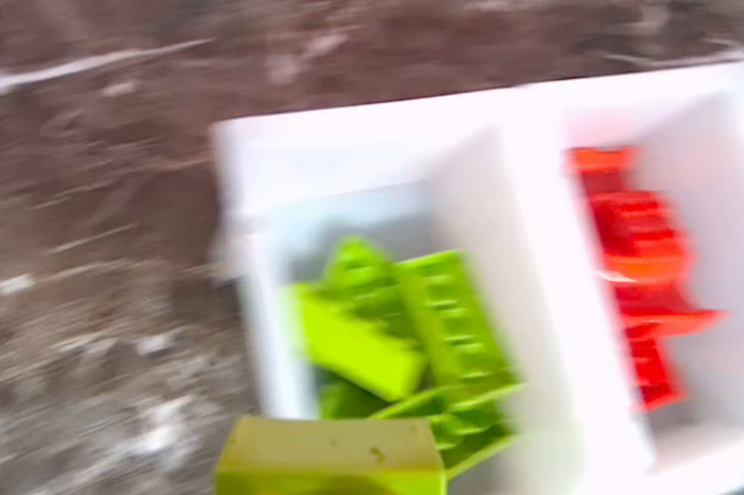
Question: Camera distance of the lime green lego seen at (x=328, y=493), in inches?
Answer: Seen from the camera, the lime green lego seen at (x=328, y=493) lies at a depth of 3.0 inches.

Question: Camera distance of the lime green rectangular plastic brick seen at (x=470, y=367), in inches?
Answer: Seen from the camera, the lime green rectangular plastic brick seen at (x=470, y=367) lies at a depth of 9.9 inches.

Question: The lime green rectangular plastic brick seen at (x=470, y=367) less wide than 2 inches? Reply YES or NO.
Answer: YES.

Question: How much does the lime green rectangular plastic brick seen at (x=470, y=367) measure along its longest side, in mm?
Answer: Based on the photo, the length of the lime green rectangular plastic brick seen at (x=470, y=367) is estimated at 65 millimeters.

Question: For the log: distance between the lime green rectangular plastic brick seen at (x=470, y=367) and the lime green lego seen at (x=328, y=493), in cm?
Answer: distance from the lime green rectangular plastic brick seen at (x=470, y=367) to the lime green lego seen at (x=328, y=493) is roughly 18.4 centimeters

